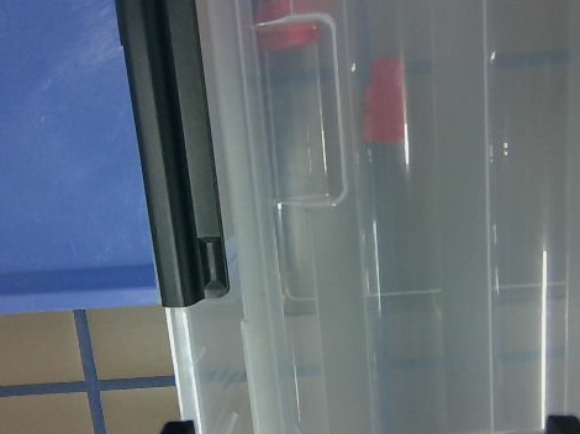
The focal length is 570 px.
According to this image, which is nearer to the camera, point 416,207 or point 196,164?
point 196,164

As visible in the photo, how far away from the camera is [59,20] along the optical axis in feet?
1.376

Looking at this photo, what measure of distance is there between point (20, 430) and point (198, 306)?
310 mm

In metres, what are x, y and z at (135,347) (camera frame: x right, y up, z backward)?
(-0.125, -0.106, -0.471)

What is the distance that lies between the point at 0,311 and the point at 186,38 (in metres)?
0.295

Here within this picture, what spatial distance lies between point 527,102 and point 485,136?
3.8cm

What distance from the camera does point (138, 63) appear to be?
25.0cm

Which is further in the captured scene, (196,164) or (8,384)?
(8,384)

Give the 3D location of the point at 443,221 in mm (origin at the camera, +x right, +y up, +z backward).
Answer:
(118, -3, -435)

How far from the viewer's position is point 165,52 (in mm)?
252

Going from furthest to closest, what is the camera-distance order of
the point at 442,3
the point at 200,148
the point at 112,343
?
the point at 112,343
the point at 442,3
the point at 200,148

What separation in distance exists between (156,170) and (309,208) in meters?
0.193

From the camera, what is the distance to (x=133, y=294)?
0.433 meters

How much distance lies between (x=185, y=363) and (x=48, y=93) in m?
0.251

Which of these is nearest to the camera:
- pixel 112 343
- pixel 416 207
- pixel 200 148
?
pixel 200 148

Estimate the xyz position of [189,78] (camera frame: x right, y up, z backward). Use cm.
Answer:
(-4.4, 6.2, -25.8)

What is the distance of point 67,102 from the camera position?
431 mm

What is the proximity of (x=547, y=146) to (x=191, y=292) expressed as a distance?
293mm

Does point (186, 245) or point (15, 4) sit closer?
point (186, 245)

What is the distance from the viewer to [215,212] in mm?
272

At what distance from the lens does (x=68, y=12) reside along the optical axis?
0.418 m

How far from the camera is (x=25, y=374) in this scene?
1.582 feet

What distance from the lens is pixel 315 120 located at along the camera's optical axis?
42.3 centimetres
